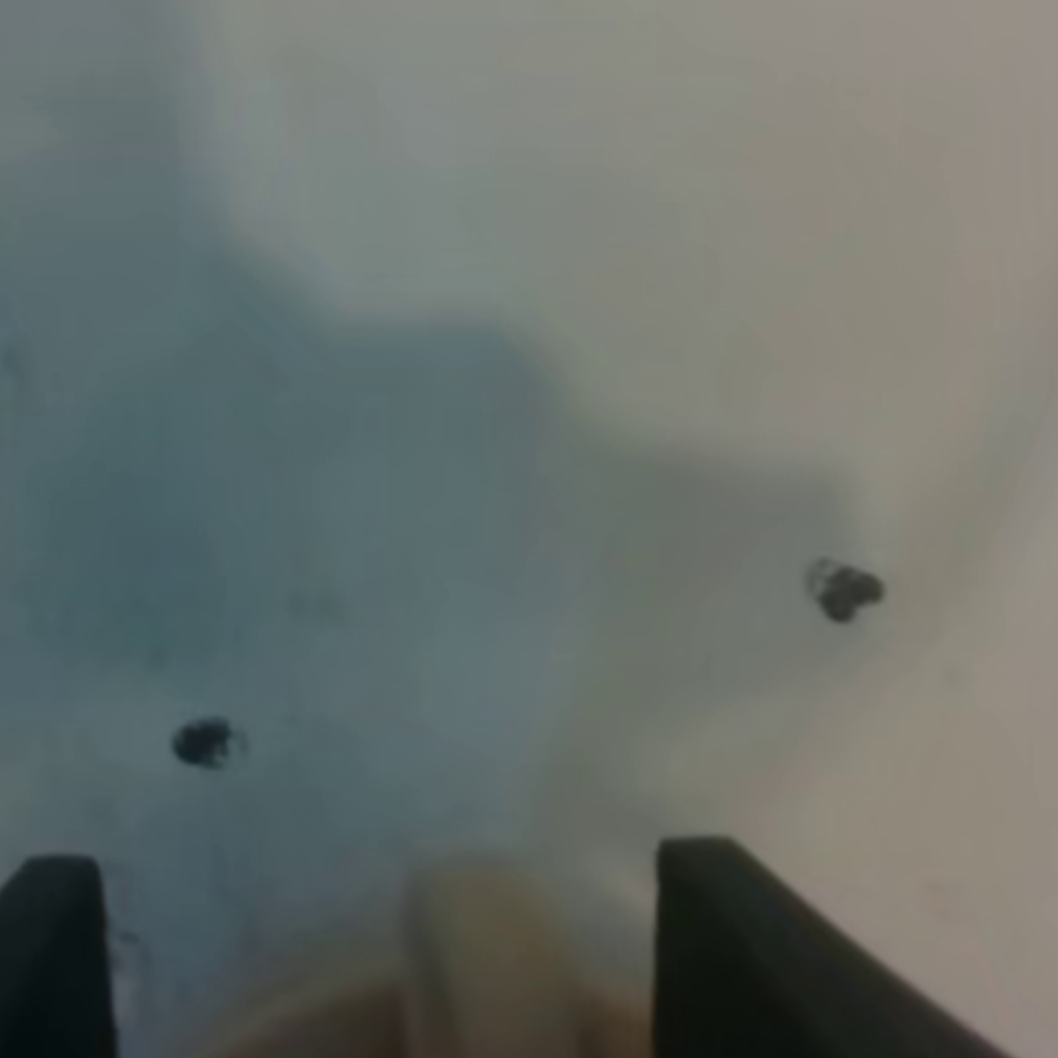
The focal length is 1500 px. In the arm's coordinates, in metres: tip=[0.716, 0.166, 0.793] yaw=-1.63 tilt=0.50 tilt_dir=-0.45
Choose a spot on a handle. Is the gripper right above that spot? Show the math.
Handle: pixel (492, 977)
Where the gripper would land: (293, 812)
Offset right in the picture ≈ 0.022 m
Offset up in the picture ≈ -0.018 m
Picture right, in the arm's axes = (cos(yaw), sin(yaw)) = (cos(-1.63), sin(-1.63)) = (-0.059, -0.998)
Picture up, in the arm's axes = (-sin(yaw), cos(yaw)) = (0.998, -0.059)
Move = offset right × picture right + offset up × picture up = 0.022 × (-0.059, -0.998) + (-0.018) × (0.998, -0.059) = (-0.019, -0.021) m
Goal = tip + move = (0.716, 0.166) + (-0.019, -0.021) = (0.697, 0.145) m
Distance to move = √((-0.019)² + (-0.021)²) = 0.028 m
Lined up (within 0.02 m)? 0.028 ≥ 0.02, so no
